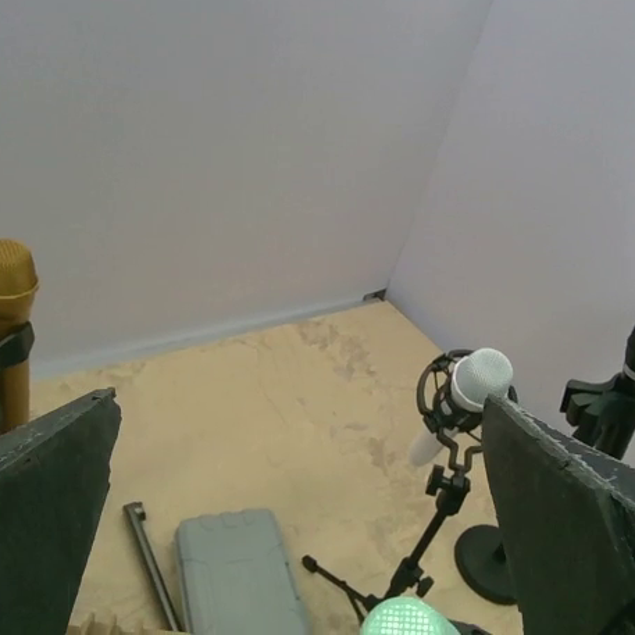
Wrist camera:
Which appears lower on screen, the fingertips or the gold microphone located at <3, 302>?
In the shot, the fingertips appear lower than the gold microphone located at <3, 302>.
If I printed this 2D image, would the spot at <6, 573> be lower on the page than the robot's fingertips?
Yes.
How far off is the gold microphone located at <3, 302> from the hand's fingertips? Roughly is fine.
Something like 0.39m.
